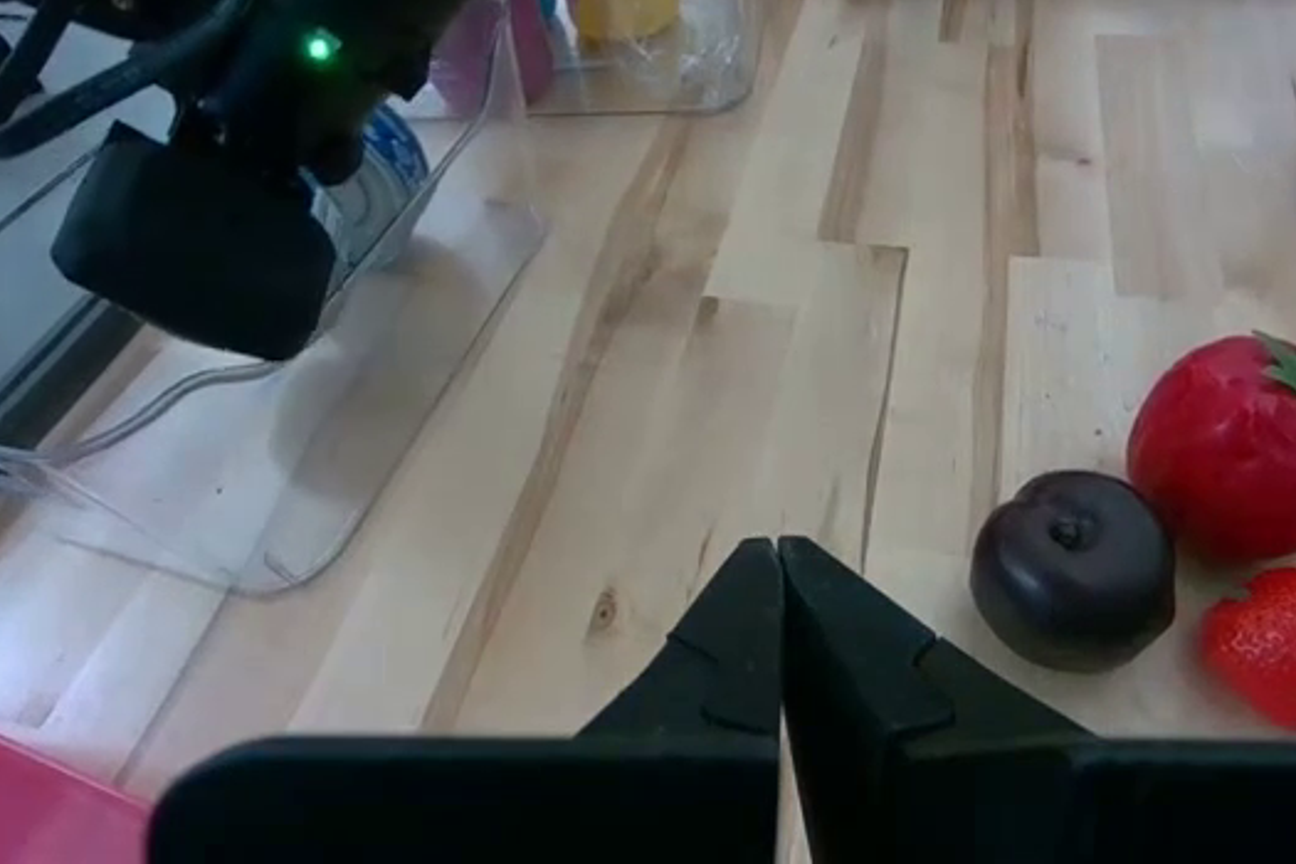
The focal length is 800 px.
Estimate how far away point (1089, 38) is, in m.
0.457
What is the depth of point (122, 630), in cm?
28.9
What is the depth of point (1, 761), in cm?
26.2
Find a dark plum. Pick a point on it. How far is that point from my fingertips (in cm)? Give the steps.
Where the fingertips would meet: pixel (779, 567), depth ~ 11.0 cm
Dark plum: pixel (1072, 564), depth ~ 22.0 cm
Forward = object depth - fingertip depth = 22.0 - 11.0 = 11.0 cm
Right of the fingertips ~ 9.1 cm
Down from the fingertips ~ 1.9 cm
Total distance = sqrt(forward**2 + right**2 + down**2) = sqrt(11.0**2 + 9.1**2 + 1.9**2) = 14.4 cm
